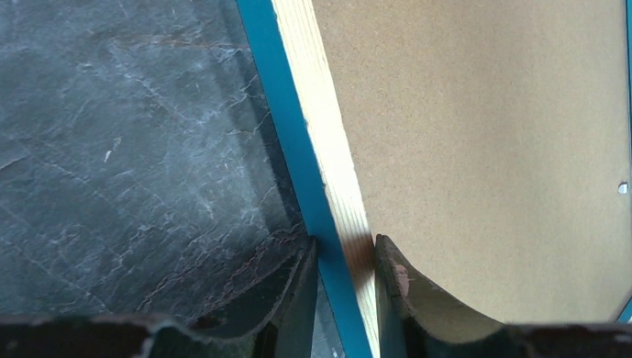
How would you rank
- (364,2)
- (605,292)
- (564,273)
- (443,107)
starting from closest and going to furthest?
(364,2) < (443,107) < (564,273) < (605,292)

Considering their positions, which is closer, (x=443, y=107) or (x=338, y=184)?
(x=338, y=184)

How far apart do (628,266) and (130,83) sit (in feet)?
1.446

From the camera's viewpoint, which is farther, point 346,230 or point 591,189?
point 591,189

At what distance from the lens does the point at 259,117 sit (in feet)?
0.453

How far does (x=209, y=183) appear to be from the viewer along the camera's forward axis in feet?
0.426

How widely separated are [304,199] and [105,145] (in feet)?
0.206

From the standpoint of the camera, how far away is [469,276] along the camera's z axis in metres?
0.198

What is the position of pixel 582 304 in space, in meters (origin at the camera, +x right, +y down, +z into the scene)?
(0.211, 0.099, 0.292)

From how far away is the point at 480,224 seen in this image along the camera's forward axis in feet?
0.660

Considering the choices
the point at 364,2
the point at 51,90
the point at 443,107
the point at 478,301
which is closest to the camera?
the point at 51,90

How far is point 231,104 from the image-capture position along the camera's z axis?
0.435 feet

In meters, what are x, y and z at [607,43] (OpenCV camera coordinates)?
(0.224, -0.104, 0.289)

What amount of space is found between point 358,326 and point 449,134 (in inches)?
3.77

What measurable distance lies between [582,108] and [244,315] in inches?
11.33

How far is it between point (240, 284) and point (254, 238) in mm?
16

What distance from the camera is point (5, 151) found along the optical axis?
0.102 metres

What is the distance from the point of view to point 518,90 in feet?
0.707

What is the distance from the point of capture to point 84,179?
0.111m

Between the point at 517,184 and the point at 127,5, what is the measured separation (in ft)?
0.674

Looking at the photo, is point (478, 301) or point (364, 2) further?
point (478, 301)

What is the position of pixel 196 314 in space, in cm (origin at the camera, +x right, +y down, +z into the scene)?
(-3.8, 4.4, 12.9)

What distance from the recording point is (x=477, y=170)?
197 mm
